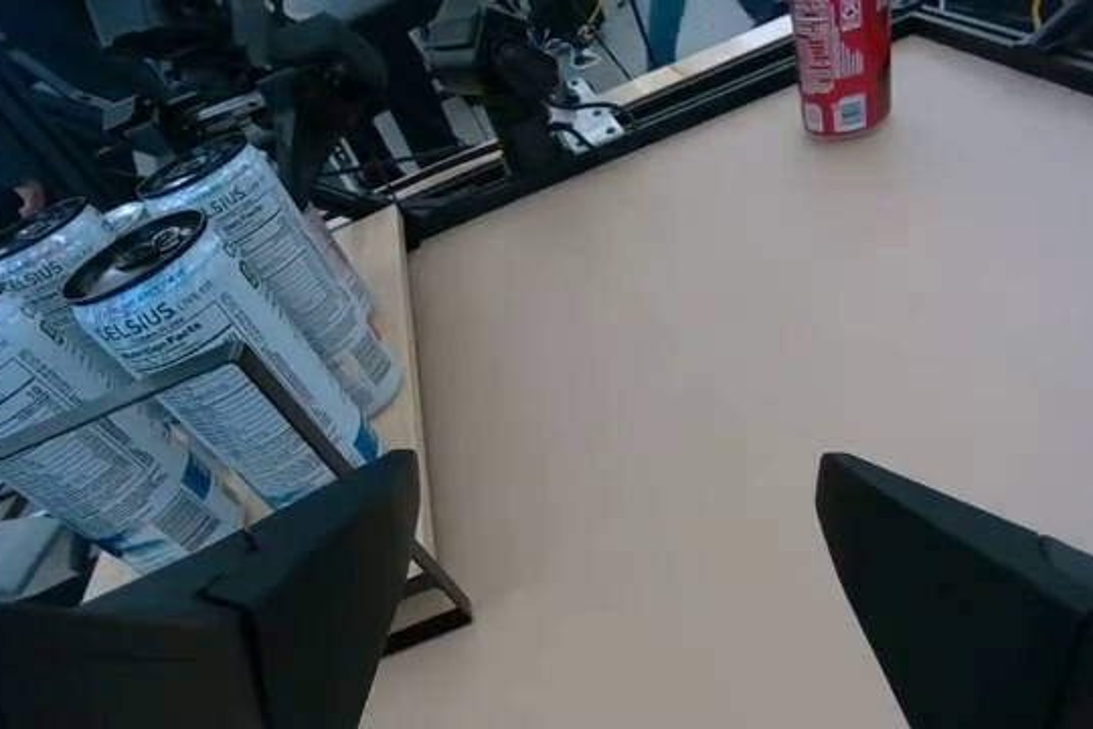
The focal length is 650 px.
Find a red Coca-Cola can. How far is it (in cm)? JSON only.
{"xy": [843, 71], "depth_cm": 46.7}
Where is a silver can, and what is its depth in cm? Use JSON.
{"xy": [221, 183], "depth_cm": 28.8}
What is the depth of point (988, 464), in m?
0.281
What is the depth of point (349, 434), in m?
0.285
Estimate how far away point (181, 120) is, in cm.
41.9
